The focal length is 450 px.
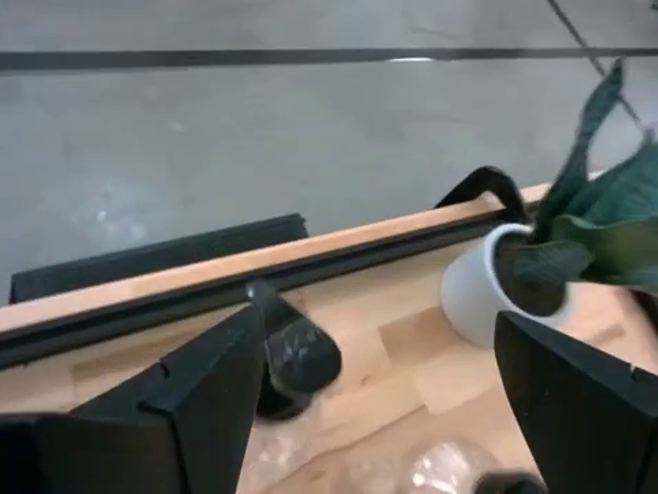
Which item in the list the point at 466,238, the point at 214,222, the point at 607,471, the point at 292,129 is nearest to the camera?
the point at 607,471

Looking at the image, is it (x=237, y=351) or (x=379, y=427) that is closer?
(x=237, y=351)

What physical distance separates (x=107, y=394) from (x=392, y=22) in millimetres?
2263

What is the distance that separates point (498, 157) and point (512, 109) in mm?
343

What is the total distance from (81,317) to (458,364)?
0.30 m

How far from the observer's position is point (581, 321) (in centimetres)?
46.5

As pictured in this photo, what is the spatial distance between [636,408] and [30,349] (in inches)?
12.82

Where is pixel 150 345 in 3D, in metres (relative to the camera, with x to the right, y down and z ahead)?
(-0.128, 0.070, 0.320)

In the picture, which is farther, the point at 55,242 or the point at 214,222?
the point at 214,222

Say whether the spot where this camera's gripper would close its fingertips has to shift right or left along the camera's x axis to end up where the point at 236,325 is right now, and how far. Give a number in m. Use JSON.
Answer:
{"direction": "left", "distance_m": 0.033}

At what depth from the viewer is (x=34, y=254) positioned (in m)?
1.12

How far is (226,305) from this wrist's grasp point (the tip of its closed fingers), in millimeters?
257

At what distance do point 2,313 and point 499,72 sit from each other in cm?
230.9

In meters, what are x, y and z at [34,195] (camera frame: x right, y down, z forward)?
(-0.770, -0.135, 1.185)

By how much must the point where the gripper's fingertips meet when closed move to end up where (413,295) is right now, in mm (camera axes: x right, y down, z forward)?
(65, 25, 302)

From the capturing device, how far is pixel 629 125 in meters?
2.33

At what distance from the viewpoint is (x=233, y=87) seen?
5.130 ft

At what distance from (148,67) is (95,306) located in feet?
4.62

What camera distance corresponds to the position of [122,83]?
142.9 cm

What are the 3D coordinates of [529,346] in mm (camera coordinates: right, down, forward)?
(40, 20, 87)

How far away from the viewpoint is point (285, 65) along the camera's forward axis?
169.5 cm

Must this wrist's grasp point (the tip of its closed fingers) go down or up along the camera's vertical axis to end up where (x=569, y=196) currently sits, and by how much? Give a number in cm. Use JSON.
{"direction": "up", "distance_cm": 5.7}

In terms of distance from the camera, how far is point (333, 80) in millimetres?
1741

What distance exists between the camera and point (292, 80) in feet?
5.48

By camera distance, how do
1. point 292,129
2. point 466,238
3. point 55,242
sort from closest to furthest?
point 466,238, point 55,242, point 292,129

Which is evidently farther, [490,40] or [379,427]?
[490,40]

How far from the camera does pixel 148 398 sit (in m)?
0.06
